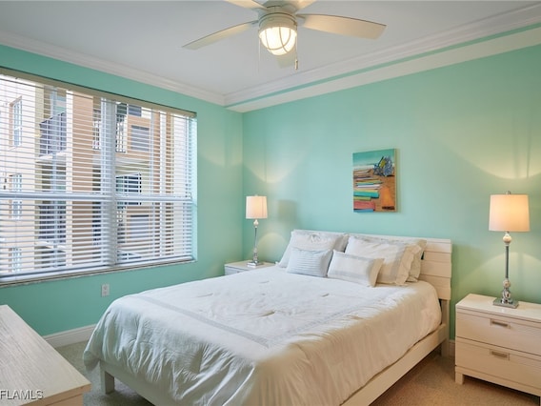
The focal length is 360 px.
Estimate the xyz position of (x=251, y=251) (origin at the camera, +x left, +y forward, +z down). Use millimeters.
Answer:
(243, 4745, 637)

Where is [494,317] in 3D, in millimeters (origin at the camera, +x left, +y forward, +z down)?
(-1548, 2414, 792)

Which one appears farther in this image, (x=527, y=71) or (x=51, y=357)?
(x=527, y=71)

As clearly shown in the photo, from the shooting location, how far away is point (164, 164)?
4.17 meters

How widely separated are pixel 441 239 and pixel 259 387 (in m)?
2.26

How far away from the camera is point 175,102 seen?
416 centimetres

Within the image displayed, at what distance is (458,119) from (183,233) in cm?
318

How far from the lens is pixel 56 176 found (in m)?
3.33

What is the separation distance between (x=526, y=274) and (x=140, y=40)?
3.63 meters

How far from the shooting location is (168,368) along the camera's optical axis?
188 cm

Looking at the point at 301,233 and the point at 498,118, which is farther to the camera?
the point at 301,233

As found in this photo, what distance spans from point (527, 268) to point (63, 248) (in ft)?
13.0

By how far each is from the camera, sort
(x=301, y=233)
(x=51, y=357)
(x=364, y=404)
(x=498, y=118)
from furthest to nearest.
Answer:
(x=301, y=233) → (x=498, y=118) → (x=364, y=404) → (x=51, y=357)

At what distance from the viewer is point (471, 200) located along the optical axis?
9.73ft

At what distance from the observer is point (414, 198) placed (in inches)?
130

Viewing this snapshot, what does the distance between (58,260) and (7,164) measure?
94 cm

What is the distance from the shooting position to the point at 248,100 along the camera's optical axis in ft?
14.2

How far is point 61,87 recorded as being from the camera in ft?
10.9

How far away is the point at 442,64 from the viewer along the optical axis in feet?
10.1

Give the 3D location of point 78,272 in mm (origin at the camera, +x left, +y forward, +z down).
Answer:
(1812, 3438, 653)

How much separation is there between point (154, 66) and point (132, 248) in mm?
1901

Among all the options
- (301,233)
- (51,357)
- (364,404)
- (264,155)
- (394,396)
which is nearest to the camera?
(51,357)

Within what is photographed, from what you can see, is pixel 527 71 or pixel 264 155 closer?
pixel 527 71
